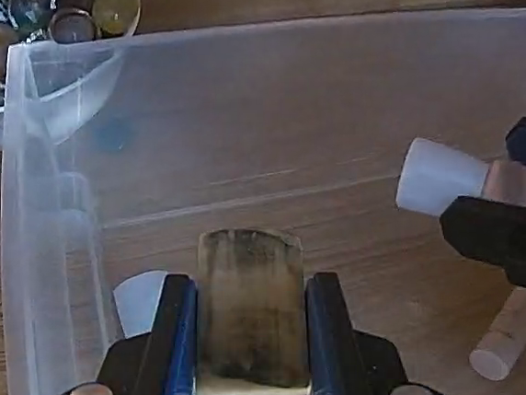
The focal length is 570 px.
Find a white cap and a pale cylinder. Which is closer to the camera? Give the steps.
White cap: at (448, 179), depth ≈ 14.7 cm
Pale cylinder: at (508, 338), depth ≈ 17.5 cm
Compare the depths: 14.7 < 17.5
Closer to the camera: white cap
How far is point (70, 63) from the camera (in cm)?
17.0
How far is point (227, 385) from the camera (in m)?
0.11
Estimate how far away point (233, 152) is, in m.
0.22
